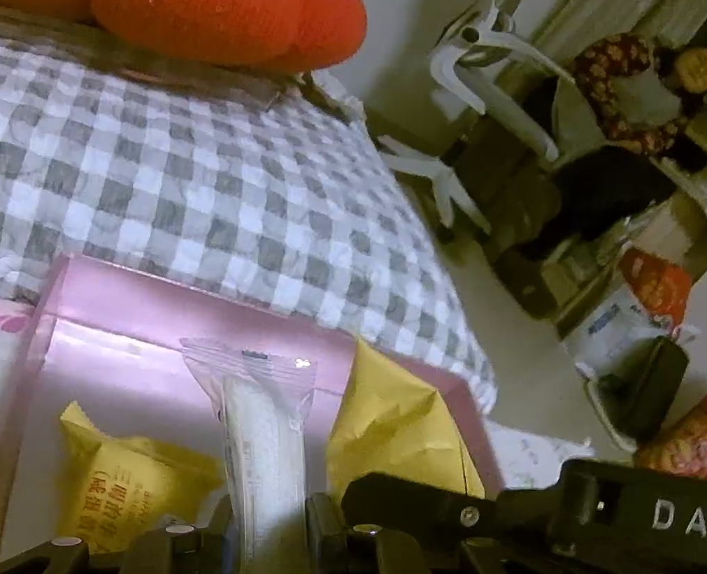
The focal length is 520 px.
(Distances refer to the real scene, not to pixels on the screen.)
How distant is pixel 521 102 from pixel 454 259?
2.085 ft

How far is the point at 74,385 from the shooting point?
21.8cm

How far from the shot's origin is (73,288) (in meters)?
0.233

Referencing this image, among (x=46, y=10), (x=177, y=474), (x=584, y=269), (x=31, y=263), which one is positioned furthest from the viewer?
(x=584, y=269)

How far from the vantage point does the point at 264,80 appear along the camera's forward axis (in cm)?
43.6

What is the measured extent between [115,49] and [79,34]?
0.029 meters

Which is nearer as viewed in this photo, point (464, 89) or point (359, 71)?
point (464, 89)

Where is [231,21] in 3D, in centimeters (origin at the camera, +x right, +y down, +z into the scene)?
(-6.9, -17.1, 29.4)

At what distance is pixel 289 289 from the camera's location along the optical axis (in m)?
0.297

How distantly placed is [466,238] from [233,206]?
1659 millimetres

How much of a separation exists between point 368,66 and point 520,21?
69.5 cm

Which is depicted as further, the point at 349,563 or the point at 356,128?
the point at 356,128

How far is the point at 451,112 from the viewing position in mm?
2207

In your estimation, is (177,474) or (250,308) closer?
(177,474)

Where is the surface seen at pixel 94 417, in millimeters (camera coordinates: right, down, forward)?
(-118, 58, 213)

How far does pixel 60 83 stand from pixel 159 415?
214mm

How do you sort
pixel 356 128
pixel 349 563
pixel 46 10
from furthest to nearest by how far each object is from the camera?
pixel 356 128
pixel 46 10
pixel 349 563

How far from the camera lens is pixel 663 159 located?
1.538 metres

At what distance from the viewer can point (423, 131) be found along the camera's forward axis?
2248 millimetres

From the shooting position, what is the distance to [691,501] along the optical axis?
0.083 metres

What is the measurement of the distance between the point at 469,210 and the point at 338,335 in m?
1.637

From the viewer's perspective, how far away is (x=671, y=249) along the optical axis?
1621 millimetres

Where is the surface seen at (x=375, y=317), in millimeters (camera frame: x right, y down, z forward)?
(14, 19, 330)
